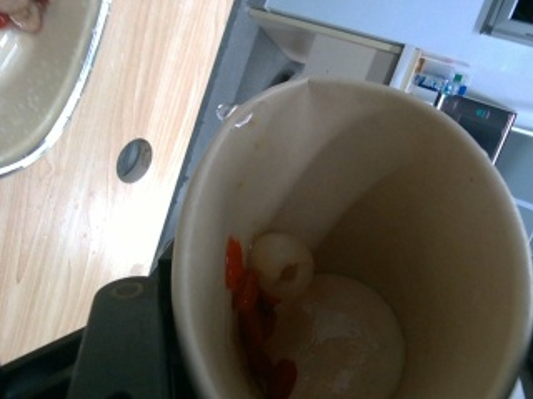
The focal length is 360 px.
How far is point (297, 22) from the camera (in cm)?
146.7
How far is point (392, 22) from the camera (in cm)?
134.0
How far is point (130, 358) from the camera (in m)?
0.05
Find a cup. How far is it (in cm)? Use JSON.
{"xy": [340, 165], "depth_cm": 11.7}
